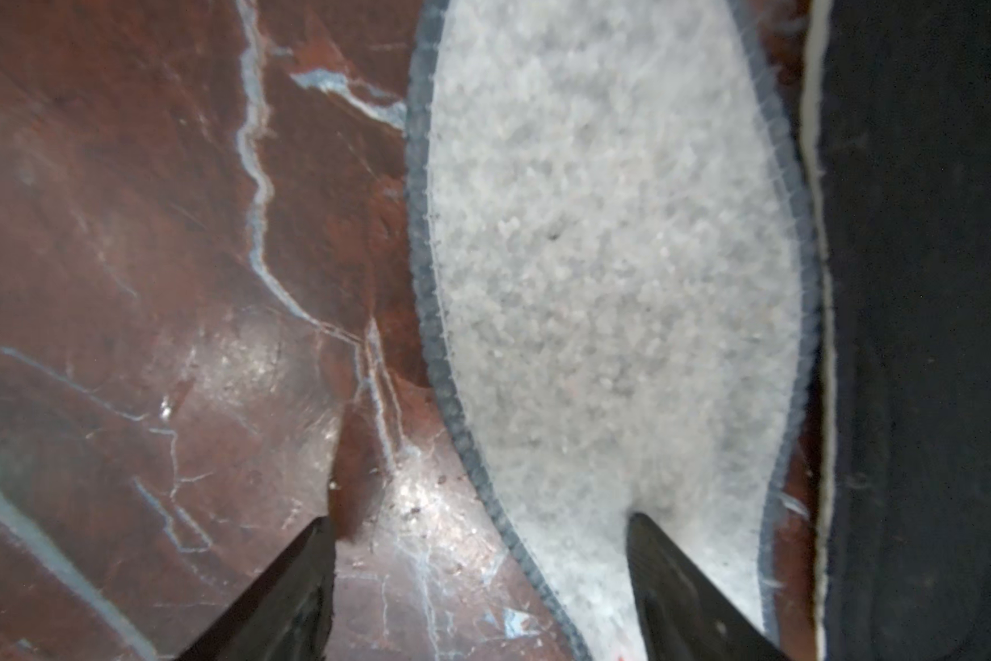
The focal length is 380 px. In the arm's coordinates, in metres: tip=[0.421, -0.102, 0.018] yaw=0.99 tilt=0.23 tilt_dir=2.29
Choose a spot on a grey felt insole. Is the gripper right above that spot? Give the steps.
Grey felt insole: at (607, 246)
Spot straight below the gripper: (481, 521)
Gap right in the picture ≈ 0.025 m
Gap up in the picture ≈ 0.066 m
Picture right, in the arm's axes = (cos(yaw), sin(yaw)) = (cos(0.99), sin(0.99)) = (0.549, 0.836)
Picture up, in the arm's axes = (-sin(yaw), cos(yaw)) = (-0.836, 0.549)
Move = gap right × picture right + gap up × picture up = 0.025 × (0.549, 0.836) + 0.066 × (-0.836, 0.549) = (-0.041, 0.057) m
New position = tip + move = (0.421, -0.102) + (-0.041, 0.057) = (0.380, -0.045) m
Distance to move = √((-0.041)² + 0.057²) = 0.070 m
Lined up (within 0.02 m)? 0.070 ≥ 0.02, so no
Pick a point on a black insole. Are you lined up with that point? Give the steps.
Black insole: at (929, 276)
Spot straight below the gripper: (481, 521)
Gap right in the picture ≈ 0.091 m
Gap up in the picture ≈ 0.061 m
Picture right, in the arm's axes = (cos(yaw), sin(yaw)) = (cos(0.99), sin(0.99)) = (0.549, 0.836)
Picture up, in the arm's axes = (-sin(yaw), cos(yaw)) = (-0.836, 0.549)
Move = gap right × picture right + gap up × picture up = 0.091 × (0.549, 0.836) + 0.061 × (-0.836, 0.549) = (-0.001, 0.110) m
New position = tip + move = (0.421, -0.102) + (-0.001, 0.110) = (0.420, 0.008) m
Distance to move = √((-0.001)² + 0.110²) = 0.110 m
Lined up (within 0.02 m)? 0.110 ≥ 0.02, so no
